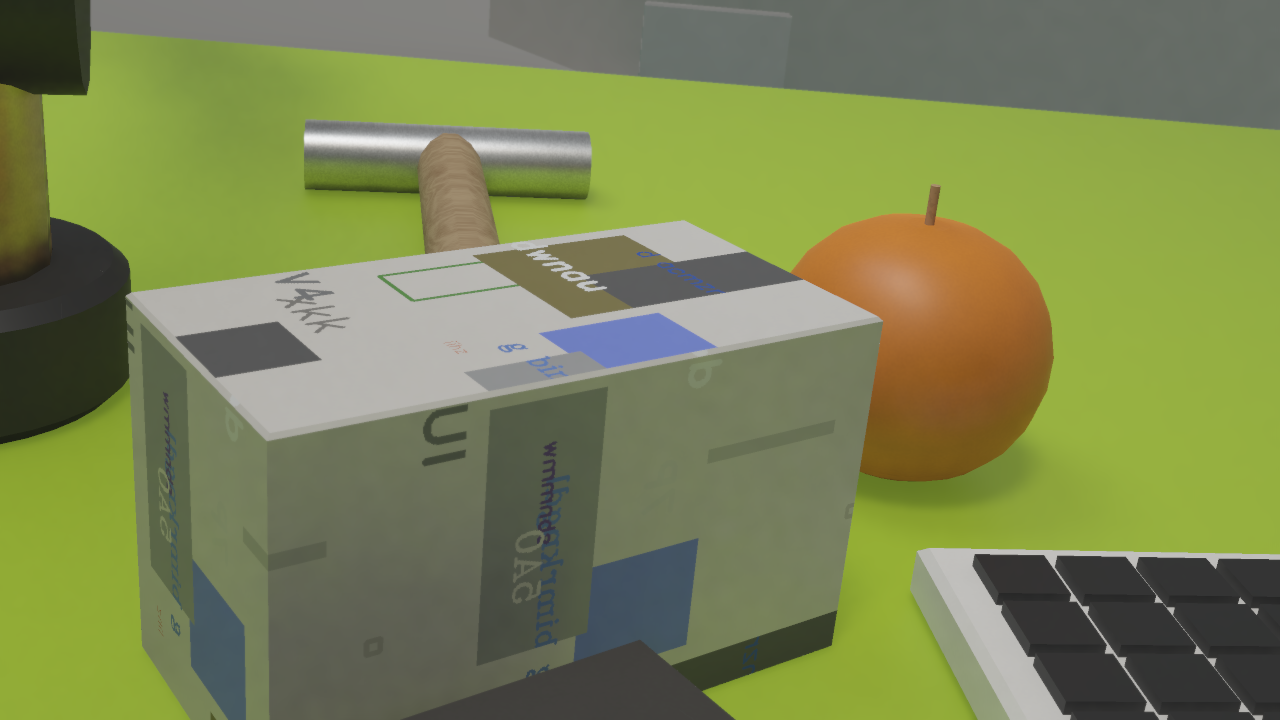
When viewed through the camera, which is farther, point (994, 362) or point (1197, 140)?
point (1197, 140)

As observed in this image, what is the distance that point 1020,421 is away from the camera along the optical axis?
0.378 m

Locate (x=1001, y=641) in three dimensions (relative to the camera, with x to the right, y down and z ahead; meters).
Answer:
(0.073, 0.057, 0.306)

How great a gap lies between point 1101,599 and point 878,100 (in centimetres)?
54.5

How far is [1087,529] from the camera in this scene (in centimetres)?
38.4

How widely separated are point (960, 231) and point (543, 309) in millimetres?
143

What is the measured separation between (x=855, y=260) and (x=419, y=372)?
155 millimetres

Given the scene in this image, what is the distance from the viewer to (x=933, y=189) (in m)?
0.380

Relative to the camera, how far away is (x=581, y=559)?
0.889ft

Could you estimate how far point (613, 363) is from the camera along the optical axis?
26.1cm

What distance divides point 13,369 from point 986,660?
0.777 feet

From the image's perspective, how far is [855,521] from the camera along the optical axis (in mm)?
377

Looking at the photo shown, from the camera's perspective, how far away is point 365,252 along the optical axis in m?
0.529

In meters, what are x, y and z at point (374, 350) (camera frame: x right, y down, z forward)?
(-0.045, -0.002, 0.257)

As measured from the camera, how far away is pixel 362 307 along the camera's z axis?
27.5 cm

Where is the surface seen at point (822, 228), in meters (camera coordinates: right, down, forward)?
(0.072, -0.052, 0.602)

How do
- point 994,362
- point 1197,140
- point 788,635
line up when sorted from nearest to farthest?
1. point 788,635
2. point 994,362
3. point 1197,140

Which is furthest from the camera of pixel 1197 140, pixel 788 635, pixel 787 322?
pixel 1197 140

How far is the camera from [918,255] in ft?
1.215

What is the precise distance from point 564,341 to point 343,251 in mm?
277

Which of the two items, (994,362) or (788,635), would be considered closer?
(788,635)

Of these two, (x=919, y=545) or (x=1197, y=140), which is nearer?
(x=919, y=545)

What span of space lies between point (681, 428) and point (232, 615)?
84mm
